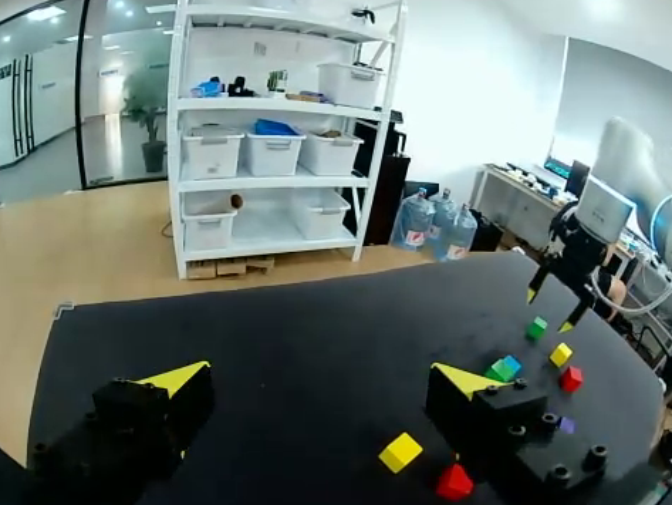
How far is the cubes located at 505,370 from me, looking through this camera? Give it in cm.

Looks like 36.9 cm.

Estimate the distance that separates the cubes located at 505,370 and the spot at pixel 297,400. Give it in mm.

It comes to 301 mm.

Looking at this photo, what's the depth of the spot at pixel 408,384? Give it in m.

I'd estimate 0.368 m.

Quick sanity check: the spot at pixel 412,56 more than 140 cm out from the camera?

yes

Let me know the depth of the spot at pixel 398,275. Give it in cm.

Close to 59.8 cm.

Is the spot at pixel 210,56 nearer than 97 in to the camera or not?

yes

